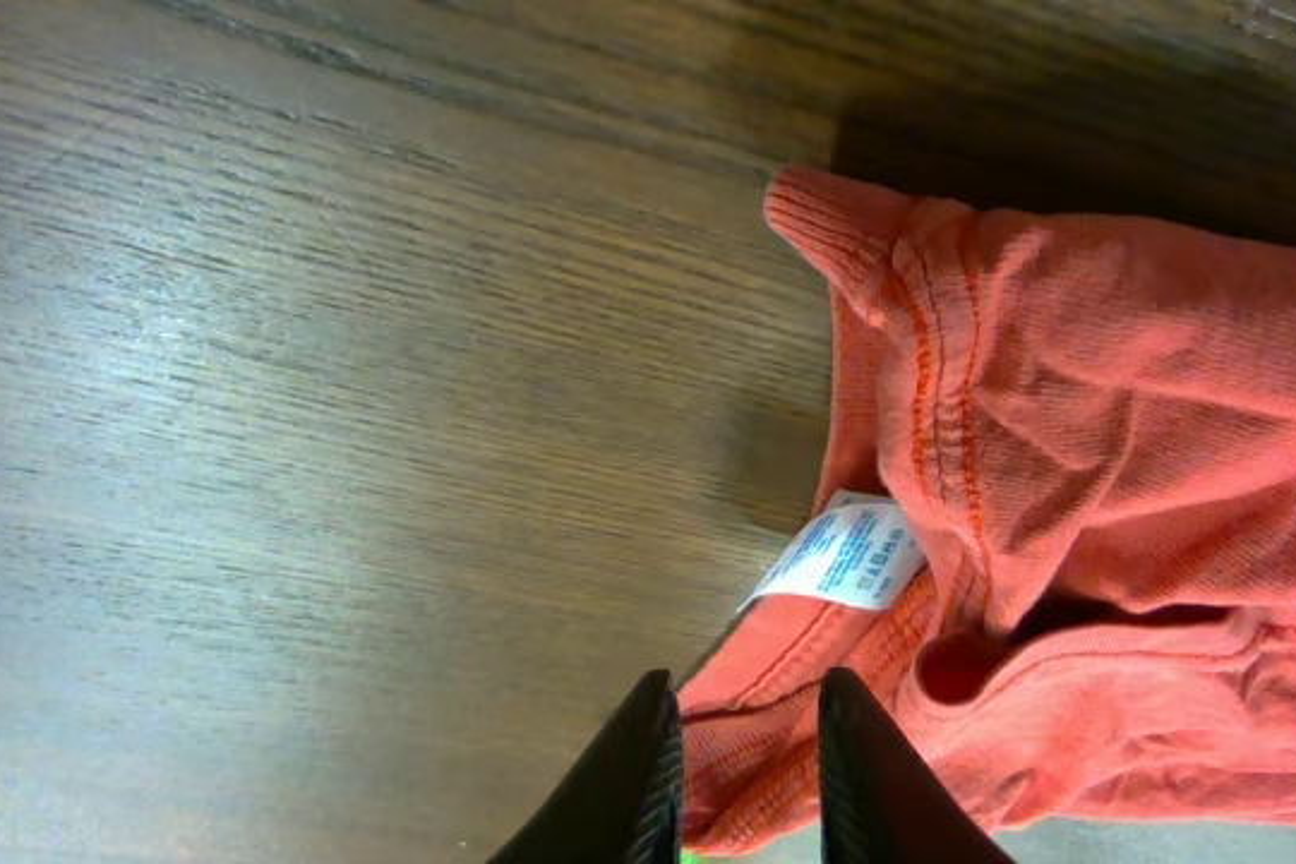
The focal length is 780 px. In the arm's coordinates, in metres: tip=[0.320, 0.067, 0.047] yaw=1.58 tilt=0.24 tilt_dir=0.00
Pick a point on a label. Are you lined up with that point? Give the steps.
Label: pixel (838, 553)
Spot straight below the gripper: (755, 420)
Error right in the picture ≈ 0.015 m
Error up in the picture ≈ -0.018 m
Picture right, in the arm's axes = (cos(yaw), sin(yaw)) = (cos(1.58), sin(1.58)) = (-0.009, 1.000)
Picture up, in the arm's axes = (-sin(yaw), cos(yaw)) = (-1.000, -0.009)
Move = error right * picture right + error up * picture up = 0.015 * (-0.009, 1.000) + (-0.018) * (-1.000, -0.009) = (0.018, 0.015) m
Goal = tip + move = (0.320, 0.067) + (0.018, 0.015) = (0.338, 0.082) m
Distance to move = sqrt(0.018^2 + 0.015^2) = 0.023 m
Lined up (within 0.02 m)? 0.023 >= 0.02, so no
